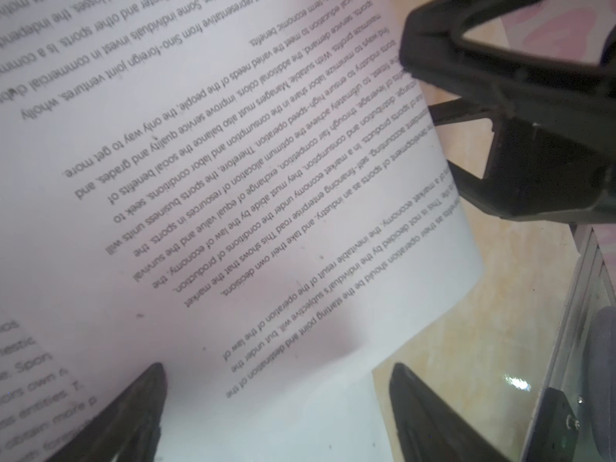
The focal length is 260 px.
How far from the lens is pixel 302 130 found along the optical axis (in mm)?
110

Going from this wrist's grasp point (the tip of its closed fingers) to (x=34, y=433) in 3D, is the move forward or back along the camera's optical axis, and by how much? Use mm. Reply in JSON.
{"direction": "back", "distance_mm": 22}

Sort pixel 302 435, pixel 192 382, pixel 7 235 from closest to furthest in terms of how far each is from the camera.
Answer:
pixel 7 235 < pixel 192 382 < pixel 302 435

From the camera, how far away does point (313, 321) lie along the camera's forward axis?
0.12m

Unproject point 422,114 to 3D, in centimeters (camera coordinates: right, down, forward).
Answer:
(5.3, -5.1, 13.0)

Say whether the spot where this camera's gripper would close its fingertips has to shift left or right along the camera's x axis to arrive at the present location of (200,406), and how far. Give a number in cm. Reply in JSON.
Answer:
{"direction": "left", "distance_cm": 3.0}

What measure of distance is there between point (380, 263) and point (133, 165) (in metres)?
0.11

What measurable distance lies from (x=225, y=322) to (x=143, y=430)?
0.04m

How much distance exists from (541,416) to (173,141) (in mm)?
386

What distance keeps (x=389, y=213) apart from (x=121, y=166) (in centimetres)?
11.0

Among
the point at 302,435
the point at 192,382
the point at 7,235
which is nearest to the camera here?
the point at 7,235

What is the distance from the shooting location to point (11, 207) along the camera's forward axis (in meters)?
0.07

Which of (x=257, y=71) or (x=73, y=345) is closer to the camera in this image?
(x=73, y=345)

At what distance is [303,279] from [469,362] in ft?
0.58

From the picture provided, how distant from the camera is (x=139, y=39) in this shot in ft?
0.28

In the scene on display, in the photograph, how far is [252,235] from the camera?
10.3 centimetres

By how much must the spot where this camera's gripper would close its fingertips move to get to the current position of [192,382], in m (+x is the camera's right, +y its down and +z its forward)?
(-0.033, 0.005, 0.003)

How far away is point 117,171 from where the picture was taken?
8.2 cm

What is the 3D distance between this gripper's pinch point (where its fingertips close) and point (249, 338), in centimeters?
1.9

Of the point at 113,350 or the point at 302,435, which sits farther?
the point at 302,435

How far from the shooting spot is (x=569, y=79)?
68 millimetres

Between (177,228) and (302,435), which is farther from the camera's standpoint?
(302,435)

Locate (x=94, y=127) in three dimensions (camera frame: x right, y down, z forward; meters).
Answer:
(-0.072, -0.033, 0.078)

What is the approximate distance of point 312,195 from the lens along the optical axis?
112 millimetres

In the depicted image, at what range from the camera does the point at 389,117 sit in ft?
0.41

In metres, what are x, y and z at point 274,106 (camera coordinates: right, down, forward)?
(-0.014, -0.048, 0.105)
